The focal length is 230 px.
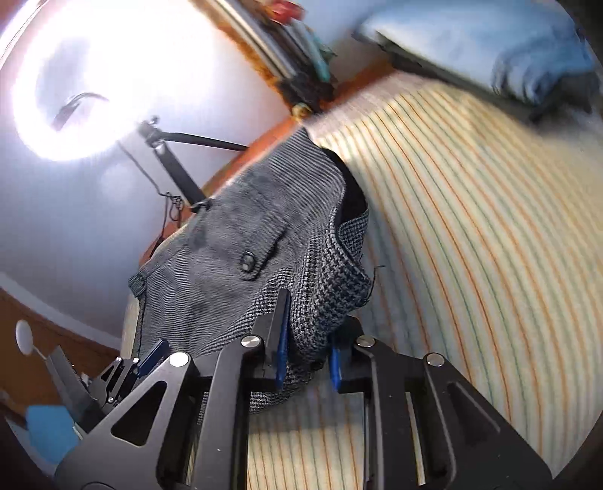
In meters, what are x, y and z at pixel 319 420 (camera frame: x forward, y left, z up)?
(0.111, -0.011, -0.111)

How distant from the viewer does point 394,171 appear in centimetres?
17.7

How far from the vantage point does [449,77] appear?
0.498ft

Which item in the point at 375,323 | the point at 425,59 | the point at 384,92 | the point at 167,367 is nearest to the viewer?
the point at 167,367

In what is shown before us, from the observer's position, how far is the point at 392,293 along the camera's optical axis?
0.134 meters

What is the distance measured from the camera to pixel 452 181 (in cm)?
14.0

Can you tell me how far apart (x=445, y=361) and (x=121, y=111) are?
16.62 inches

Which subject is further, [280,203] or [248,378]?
[280,203]

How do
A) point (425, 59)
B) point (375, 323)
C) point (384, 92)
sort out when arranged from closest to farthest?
point (375, 323)
point (425, 59)
point (384, 92)

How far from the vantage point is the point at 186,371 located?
0.200ft

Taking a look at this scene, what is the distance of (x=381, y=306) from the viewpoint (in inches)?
5.31

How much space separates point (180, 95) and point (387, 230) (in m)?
0.381

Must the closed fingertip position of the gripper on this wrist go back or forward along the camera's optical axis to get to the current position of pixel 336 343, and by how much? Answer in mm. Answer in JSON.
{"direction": "back", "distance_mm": 46}

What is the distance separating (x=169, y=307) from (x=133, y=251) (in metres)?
0.464

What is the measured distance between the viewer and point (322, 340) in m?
0.089

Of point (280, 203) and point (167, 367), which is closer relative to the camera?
point (167, 367)

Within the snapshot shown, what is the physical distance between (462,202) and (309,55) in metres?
0.276

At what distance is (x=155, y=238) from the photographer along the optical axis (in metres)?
0.548

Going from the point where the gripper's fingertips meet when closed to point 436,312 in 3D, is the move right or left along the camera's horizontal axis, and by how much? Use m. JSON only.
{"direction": "right", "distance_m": 0.075}

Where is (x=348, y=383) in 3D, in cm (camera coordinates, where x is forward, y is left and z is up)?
(6.6, -1.5, -4.8)

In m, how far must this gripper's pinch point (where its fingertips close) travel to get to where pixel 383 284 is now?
0.052

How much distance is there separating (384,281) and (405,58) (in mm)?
268

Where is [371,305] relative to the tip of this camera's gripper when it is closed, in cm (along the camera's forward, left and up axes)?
(1.0, -4.2, -0.5)

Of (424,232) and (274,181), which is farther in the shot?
(274,181)

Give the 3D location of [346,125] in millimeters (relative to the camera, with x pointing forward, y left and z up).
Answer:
(249, -51, 135)

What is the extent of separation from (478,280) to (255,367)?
0.123 m

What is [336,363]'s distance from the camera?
73 millimetres
